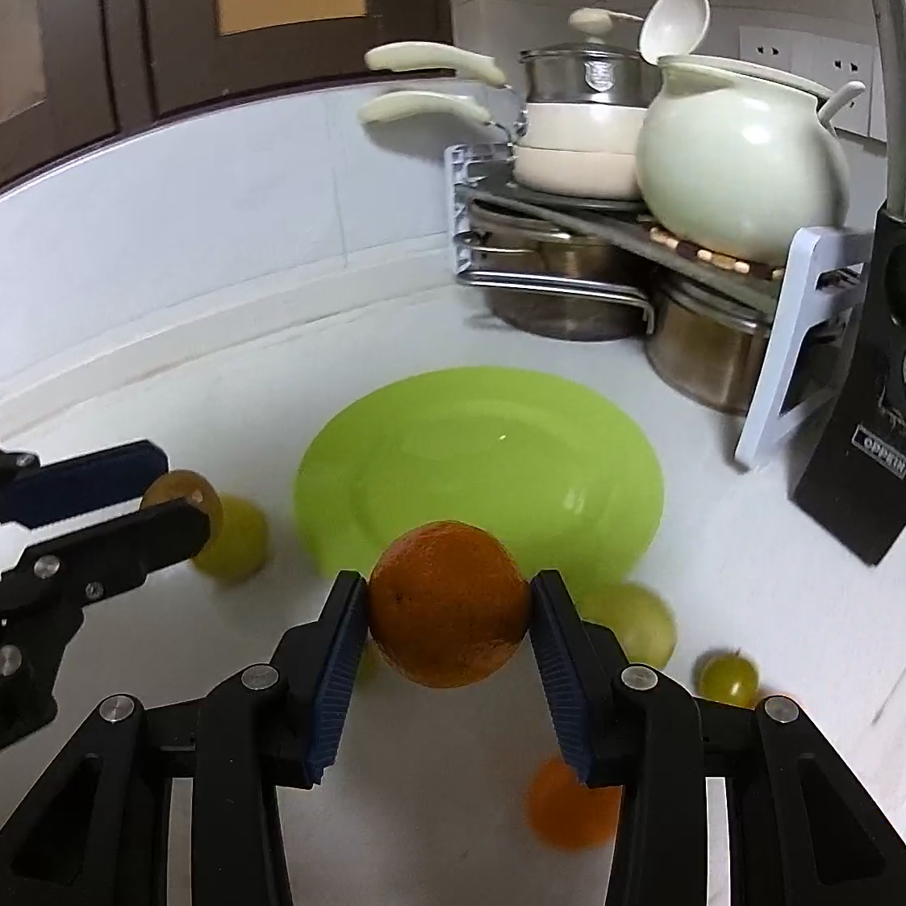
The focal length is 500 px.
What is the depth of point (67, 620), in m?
0.080
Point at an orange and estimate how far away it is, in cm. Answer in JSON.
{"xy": [569, 806], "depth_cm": 13.6}
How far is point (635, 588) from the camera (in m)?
0.191
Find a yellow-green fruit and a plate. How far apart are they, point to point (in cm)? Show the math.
Yellow-green fruit: pixel (237, 540), depth ≈ 24.0 cm
Plate: pixel (482, 450), depth ≈ 32.7 cm
Gap in the image plane ≈ 13.9 cm
Depth gap = 32.7 - 24.0 = 8.7 cm
Distance = √(gap in the image plane² + depth gap²) = √(13.9² + 8.7²) = 16.4 cm
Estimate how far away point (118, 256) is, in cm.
38.9
